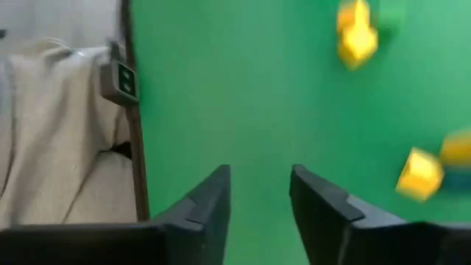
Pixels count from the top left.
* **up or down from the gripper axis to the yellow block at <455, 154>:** down
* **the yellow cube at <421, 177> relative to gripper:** 17.8 centimetres right, 7.4 centimetres down and 11.9 centimetres forward
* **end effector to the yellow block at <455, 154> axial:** 12.7 centimetres
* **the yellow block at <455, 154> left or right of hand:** right
